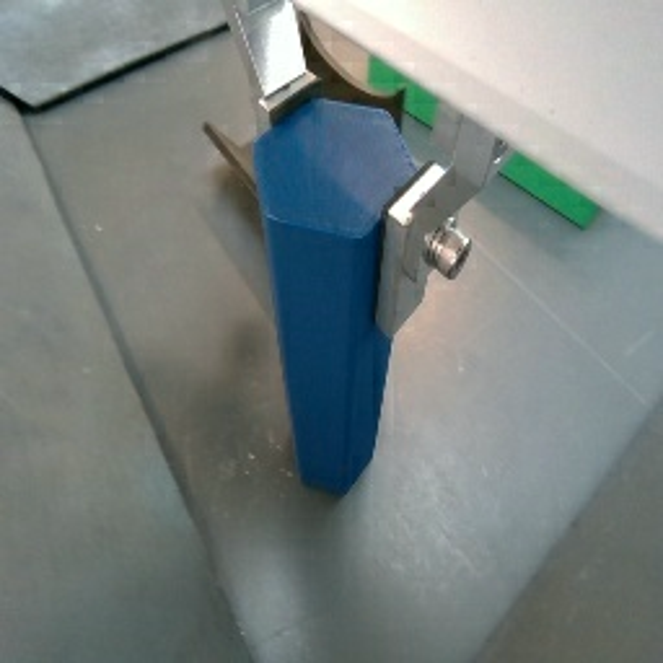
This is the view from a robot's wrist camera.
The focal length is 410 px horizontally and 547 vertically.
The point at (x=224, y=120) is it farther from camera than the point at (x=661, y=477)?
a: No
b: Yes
b
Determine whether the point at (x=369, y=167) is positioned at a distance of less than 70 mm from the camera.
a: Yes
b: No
b
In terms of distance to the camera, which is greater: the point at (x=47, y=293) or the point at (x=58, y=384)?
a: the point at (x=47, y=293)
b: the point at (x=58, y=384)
a
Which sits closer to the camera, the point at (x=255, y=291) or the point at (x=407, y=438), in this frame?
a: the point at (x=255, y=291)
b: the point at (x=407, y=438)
b
